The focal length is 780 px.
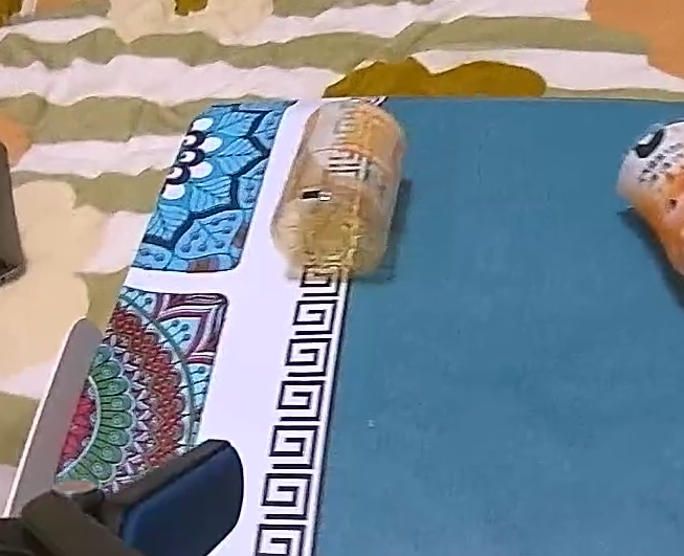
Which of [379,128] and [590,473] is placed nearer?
[590,473]

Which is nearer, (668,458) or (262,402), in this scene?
(668,458)

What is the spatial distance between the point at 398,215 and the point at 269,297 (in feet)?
0.285

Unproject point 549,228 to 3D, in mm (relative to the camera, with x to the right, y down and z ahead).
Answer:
(112, -27, 413)

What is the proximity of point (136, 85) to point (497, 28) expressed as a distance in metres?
0.434

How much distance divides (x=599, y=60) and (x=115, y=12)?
2.208 feet

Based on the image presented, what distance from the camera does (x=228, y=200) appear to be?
1.539 ft

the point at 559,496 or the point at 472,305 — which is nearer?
the point at 559,496

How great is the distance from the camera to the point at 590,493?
1.025 ft

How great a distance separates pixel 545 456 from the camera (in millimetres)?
328

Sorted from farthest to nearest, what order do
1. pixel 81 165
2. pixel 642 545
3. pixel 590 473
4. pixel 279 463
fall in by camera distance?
pixel 81 165, pixel 279 463, pixel 590 473, pixel 642 545

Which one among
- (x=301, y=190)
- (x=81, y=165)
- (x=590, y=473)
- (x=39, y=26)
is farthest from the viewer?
(x=39, y=26)

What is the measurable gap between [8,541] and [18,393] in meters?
0.630

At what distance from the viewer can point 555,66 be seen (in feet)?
2.650

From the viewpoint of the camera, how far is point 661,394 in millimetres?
335

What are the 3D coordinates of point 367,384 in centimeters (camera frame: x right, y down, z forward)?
(1.1, 5.0, 36.9)

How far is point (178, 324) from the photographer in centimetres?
41.3

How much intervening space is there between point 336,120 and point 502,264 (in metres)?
0.115

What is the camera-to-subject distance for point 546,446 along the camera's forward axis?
1.086ft

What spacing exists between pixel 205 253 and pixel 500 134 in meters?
0.192

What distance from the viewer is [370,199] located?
1.266ft

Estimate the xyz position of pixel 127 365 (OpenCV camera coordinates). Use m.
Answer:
(-0.112, 0.045, 0.394)

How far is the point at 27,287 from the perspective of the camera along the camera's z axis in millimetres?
718
